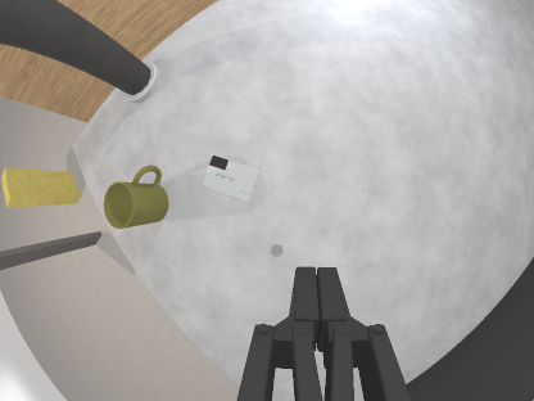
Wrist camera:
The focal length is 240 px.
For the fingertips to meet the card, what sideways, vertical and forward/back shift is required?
left 124 mm, up 2 mm, forward 255 mm
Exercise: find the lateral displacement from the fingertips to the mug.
left 243 mm
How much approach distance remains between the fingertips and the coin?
218 mm
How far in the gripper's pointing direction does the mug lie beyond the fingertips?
175 mm
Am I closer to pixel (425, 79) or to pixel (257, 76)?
pixel (257, 76)
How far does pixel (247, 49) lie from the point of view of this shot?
352 mm
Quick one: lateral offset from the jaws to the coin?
left 48 mm
